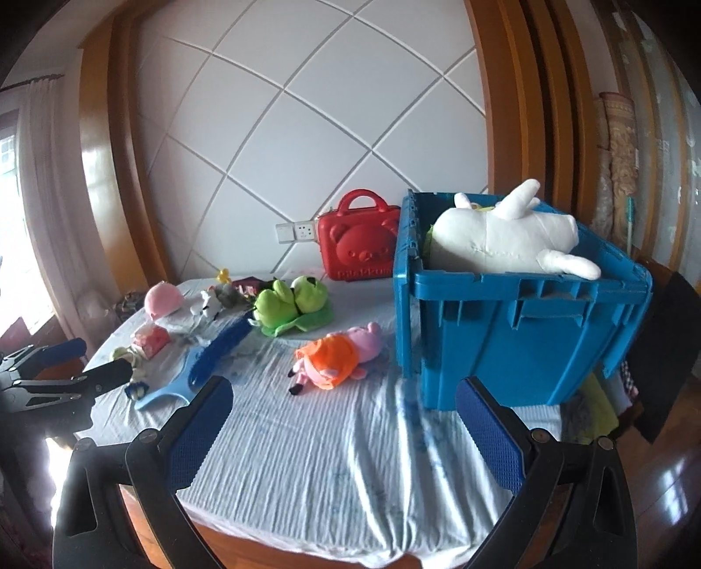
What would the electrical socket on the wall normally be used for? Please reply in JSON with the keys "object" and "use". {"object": "electrical socket", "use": "plugging in electrical devices to supply them with power"}
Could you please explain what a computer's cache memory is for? It keeps frequently used data close to the processor so that it can be accessed more quickly.
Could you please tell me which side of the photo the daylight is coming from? From the left side.
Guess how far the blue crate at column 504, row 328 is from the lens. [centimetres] About 31.6 cm.
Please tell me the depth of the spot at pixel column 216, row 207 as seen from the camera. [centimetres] About 104.8 cm.
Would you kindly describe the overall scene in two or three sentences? A robot gripper with dark jaws reaches towards a surface covered with a pale, wrinkled cloth. Several soft toys, a red case with a bear face and a large blue container holding a white plush toy are on it. Behind them is a white wall with a diamond pattern, framed by brown wooden trim.
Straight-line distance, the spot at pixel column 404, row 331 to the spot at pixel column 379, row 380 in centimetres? About 24.5 cm.
